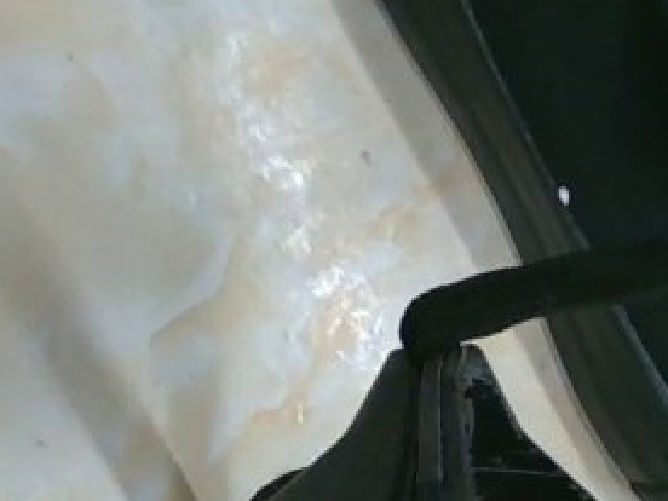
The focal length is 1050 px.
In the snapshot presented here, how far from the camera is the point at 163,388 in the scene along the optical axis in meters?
0.209

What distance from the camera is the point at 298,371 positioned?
222 mm

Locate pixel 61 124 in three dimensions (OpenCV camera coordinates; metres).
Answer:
(-0.049, -0.023, 0.196)

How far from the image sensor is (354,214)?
0.735ft

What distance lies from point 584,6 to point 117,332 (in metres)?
0.107

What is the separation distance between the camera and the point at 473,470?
10.1 centimetres

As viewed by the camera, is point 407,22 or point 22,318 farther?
point 407,22

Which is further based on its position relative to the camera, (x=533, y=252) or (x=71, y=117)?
(x=533, y=252)

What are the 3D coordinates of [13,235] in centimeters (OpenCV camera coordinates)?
(-5.7, -0.3, 19.4)

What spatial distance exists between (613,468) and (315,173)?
0.113 metres

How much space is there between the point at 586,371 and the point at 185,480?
95 millimetres

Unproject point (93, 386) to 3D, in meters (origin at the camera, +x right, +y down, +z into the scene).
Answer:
(-0.045, 0.026, 0.203)

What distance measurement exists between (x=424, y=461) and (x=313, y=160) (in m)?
0.122

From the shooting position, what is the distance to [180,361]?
0.210m

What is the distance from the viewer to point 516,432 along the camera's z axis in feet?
0.371

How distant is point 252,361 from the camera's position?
217 millimetres

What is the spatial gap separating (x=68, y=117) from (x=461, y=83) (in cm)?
7.6

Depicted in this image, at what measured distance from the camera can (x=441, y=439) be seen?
11.0 centimetres

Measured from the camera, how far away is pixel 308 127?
0.714 ft

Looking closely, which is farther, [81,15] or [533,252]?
[533,252]
